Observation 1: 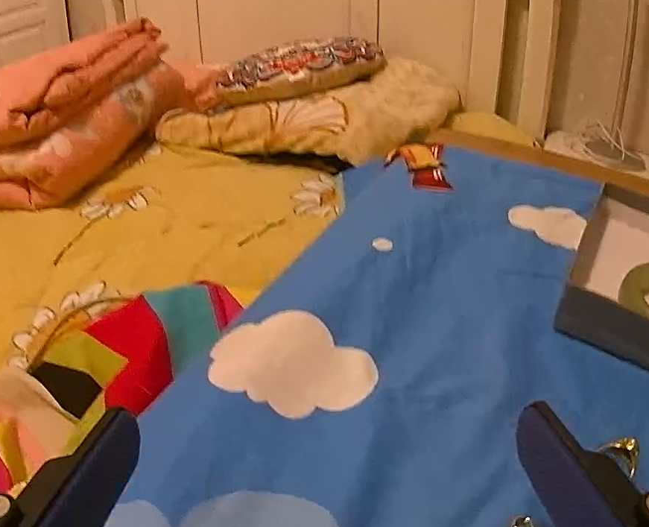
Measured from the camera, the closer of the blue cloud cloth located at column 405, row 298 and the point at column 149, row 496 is the point at column 149, row 496.
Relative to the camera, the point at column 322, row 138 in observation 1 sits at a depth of 79.5 centimetres.
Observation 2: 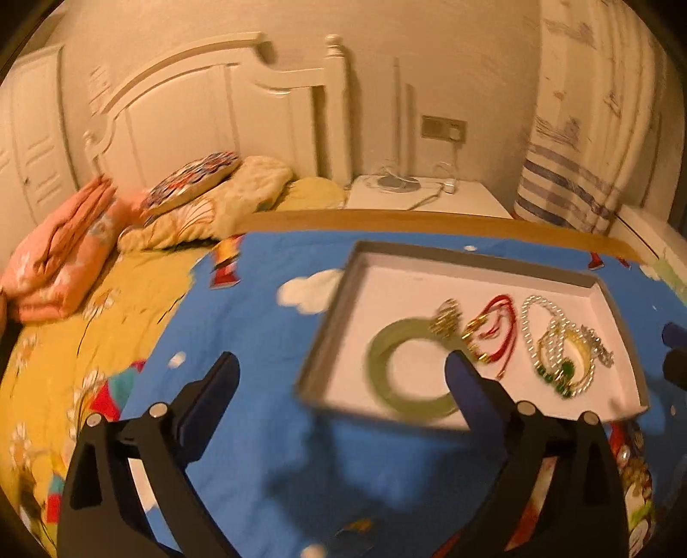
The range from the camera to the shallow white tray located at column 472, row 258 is 23.8 centimetres.
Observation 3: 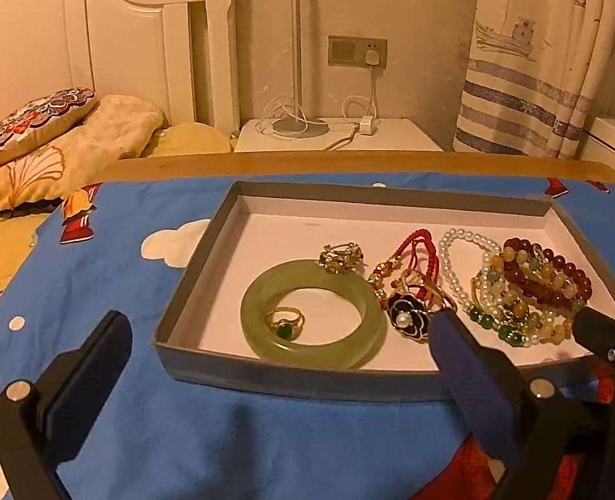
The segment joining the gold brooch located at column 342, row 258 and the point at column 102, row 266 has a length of 17.2 centimetres.
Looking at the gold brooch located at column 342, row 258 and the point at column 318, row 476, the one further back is the gold brooch located at column 342, row 258.
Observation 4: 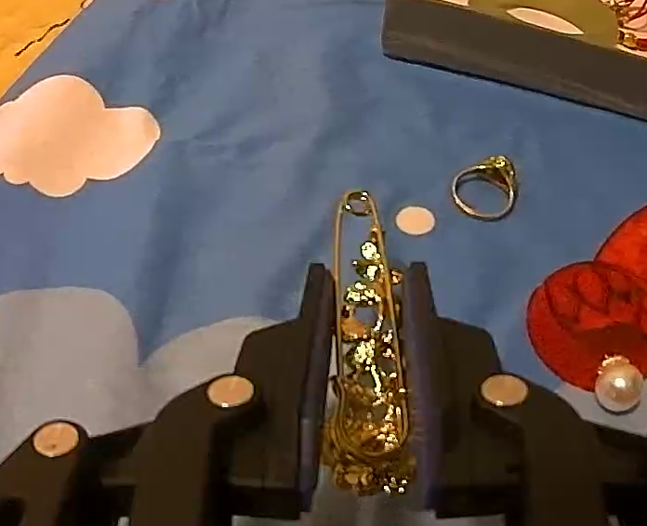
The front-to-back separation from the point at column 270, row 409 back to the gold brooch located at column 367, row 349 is 3.3 centimetres.
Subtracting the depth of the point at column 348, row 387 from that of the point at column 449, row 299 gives 4.9 centimetres.
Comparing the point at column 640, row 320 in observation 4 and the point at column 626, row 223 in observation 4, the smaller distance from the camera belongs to the point at column 640, row 320 in observation 4.
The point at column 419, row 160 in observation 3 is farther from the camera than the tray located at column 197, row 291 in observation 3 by 19.5 centimetres.
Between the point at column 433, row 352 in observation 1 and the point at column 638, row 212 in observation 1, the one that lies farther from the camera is the point at column 638, row 212 in observation 1.
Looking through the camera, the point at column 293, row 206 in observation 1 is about 70.9 centimetres away.
